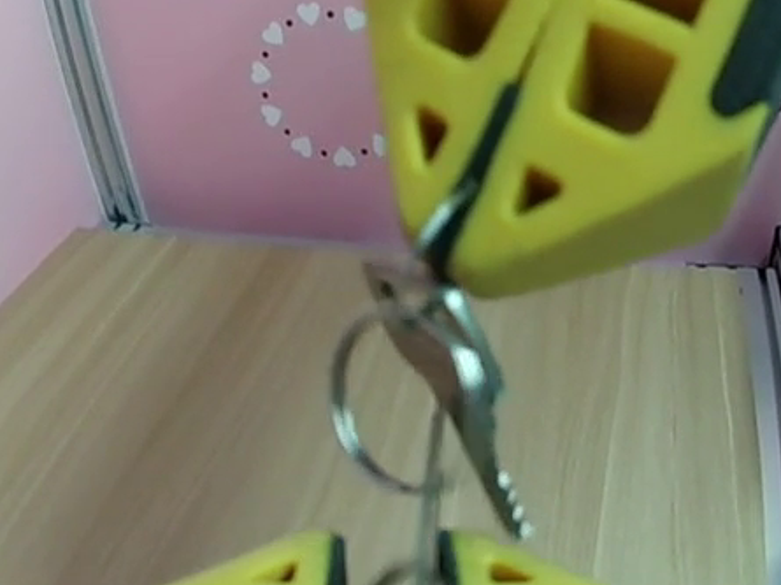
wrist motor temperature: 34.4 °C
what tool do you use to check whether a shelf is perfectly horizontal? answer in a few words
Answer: a spirit level
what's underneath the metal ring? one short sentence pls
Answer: a light wood-look surface is underneath the metal ring.
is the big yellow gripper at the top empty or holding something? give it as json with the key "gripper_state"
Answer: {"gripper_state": "holding something"}
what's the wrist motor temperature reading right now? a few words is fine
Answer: 34.4 °C
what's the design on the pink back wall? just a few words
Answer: a circle of white hearts and dark dots
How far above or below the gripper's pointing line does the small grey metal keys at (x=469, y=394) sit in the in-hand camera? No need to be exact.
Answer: 1 inch up
